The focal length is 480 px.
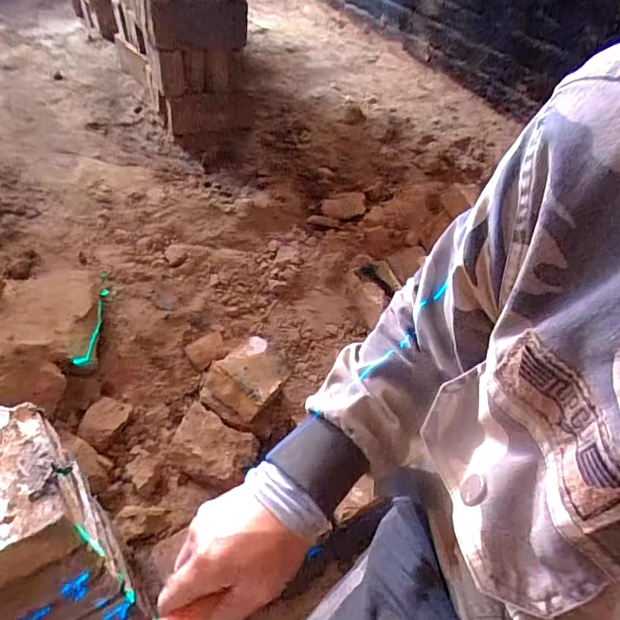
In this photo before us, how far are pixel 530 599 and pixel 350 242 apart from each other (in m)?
1.08

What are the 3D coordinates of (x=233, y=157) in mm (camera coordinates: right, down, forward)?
(-219, -435, 1383)

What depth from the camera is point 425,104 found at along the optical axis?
1.77 m

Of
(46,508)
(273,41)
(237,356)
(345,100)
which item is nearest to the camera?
(46,508)

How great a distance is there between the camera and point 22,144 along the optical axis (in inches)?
50.55

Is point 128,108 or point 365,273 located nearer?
point 365,273

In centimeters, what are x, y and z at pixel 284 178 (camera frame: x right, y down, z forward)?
(-6.9, -36.3, 134.1)

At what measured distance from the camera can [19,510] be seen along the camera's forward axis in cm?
30.9

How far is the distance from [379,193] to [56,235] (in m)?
0.84

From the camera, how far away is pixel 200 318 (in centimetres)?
102.7

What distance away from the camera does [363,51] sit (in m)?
2.08

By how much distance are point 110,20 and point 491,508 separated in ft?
6.36

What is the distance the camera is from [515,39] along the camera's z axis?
1356 mm

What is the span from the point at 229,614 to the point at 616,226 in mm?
365

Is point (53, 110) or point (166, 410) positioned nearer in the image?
point (166, 410)

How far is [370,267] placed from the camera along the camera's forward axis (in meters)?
1.19

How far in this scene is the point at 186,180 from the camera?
127.7 centimetres

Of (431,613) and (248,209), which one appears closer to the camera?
(431,613)

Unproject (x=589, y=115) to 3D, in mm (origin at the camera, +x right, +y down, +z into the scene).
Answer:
(113, -79, 197)

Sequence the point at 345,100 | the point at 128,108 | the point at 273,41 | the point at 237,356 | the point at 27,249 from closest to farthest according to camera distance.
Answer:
the point at 237,356 → the point at 27,249 → the point at 128,108 → the point at 345,100 → the point at 273,41

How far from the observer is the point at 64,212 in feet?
3.68

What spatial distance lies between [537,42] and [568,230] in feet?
4.64

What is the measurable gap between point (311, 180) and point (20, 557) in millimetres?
1197
